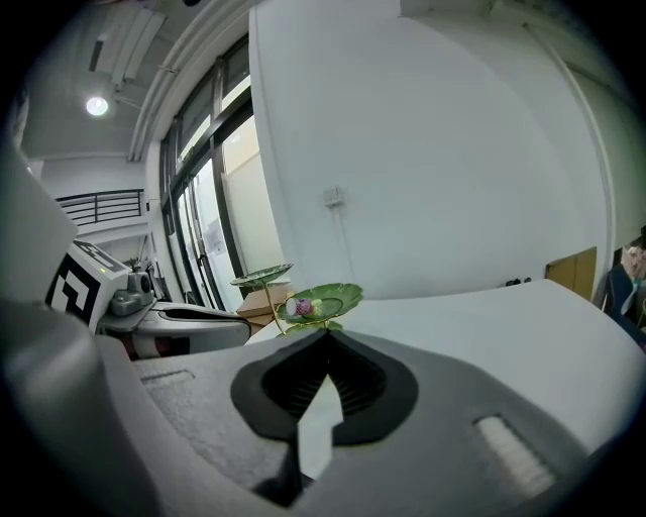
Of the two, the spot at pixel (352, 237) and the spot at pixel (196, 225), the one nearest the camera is the spot at pixel (352, 237).
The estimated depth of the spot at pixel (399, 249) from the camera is 64 cm.
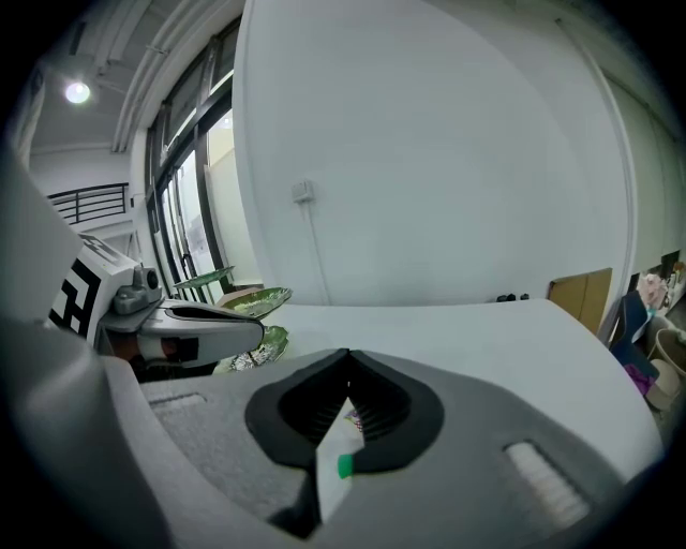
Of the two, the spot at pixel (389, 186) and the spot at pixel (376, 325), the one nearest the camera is the spot at pixel (376, 325).
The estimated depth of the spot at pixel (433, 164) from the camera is 47 cm.
